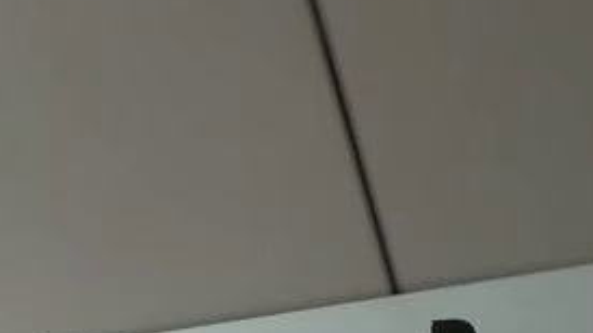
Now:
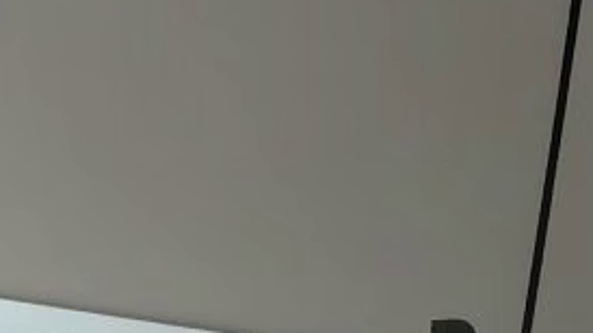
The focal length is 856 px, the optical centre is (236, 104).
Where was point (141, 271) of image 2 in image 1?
[36, 305]
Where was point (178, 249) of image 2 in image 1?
[57, 276]
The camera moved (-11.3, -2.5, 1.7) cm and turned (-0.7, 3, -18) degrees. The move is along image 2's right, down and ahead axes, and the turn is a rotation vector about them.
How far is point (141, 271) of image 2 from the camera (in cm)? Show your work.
Match in image 1: (36, 305)
Lens distortion: small
With the camera's turn undone = (36, 305) rotated by (0.7, -3, 18) degrees = (-62, 218)
Disparity in x = -62 − 141 = -203 px
Pixels from centre = -62 − 236 = -298 px
Depth = (focal length × move right − pixels from centre × move ahead) / disparity = (856 × (-11.3) − (-298) × 1.7) / (-203) = (-9672.8 − (-506.6)) / (-203) = -9166.2 / (-203) = 45.2 cm
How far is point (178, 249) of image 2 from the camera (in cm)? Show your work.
Match in image 1: (57, 276)
Lens distortion: small
With the camera's turn undone = (57, 276) rotated by (0.7, -3, 18) degrees = (-33, 196)
Disparity in x = -33 − 178 = -211 px
Pixels from centre = -33 − 236 = -269 px
Depth = (focal length × move right − pixels from centre × move ahead) / disparity = (856 × (-11.3) − (-269) × 1.7) / (-211) = (-9672.8 − (-457.3)) / (-211) = -9215.5 / (-211) = 43.7 cm
